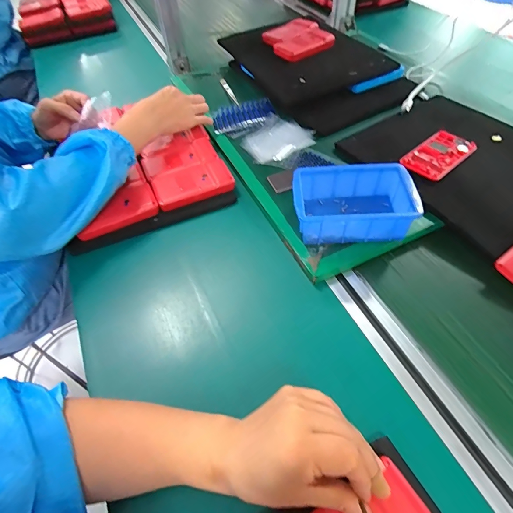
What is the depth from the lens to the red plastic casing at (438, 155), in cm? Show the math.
Opposite edges: (399, 162), (477, 146)
Actual size parallel to the image plane ≈ 12.0 cm
Apparent size = √((477 − 399)² + (162 − 146)²) = 80 px
Focal length ≈ 340 px
Depth = focal length × actual size ÷ apparent size = 340 × 12.0 ÷ 80 = 51.0 cm
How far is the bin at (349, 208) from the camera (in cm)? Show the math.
Opposite edges: (293, 206), (421, 201)
Actual size parallel to the image plane ≈ 16.9 cm
Apparent size = √((421 − 293)² + (206 − 201)²) = 128 px
Depth = focal length × actual size ÷ apparent size = 340 × 16.9 ÷ 128 = 44.9 cm
